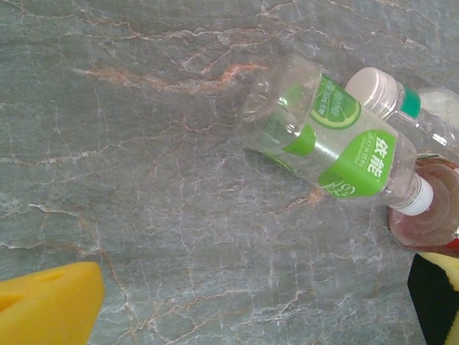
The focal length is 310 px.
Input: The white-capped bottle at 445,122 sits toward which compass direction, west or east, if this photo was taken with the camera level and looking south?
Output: west
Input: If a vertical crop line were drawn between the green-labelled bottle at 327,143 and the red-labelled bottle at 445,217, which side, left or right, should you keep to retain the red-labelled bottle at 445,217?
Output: right
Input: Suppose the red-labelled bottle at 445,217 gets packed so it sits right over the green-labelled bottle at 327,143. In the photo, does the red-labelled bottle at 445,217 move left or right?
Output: left
